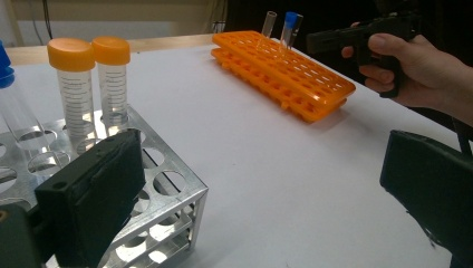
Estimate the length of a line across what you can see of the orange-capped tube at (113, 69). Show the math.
True size ~ 5.9 cm
Opposite edges: (109, 36), (122, 125)
Size in pixels = sqrt((122 - 109)**2 + (125 - 36)**2) = 90 px
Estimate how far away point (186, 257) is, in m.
0.18
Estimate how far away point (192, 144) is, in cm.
28.0
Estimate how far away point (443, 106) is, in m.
0.32
